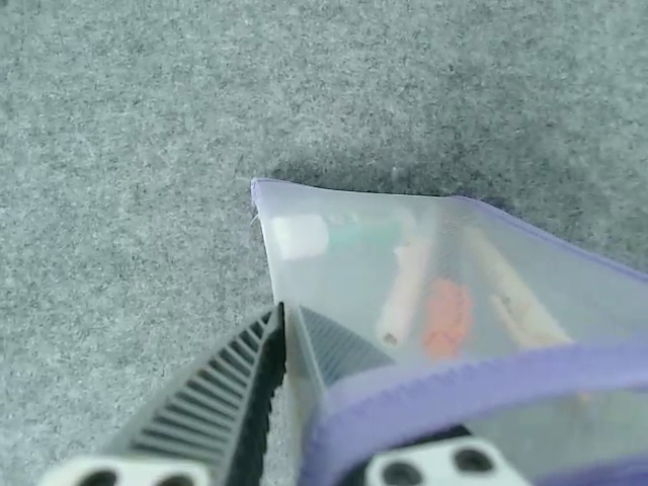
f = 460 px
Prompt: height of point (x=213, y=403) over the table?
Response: 18.3 cm

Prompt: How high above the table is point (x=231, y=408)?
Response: 18.4 cm

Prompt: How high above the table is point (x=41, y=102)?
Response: 0.0 cm

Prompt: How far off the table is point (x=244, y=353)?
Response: 16.4 cm

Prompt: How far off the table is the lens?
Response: 27.6 cm

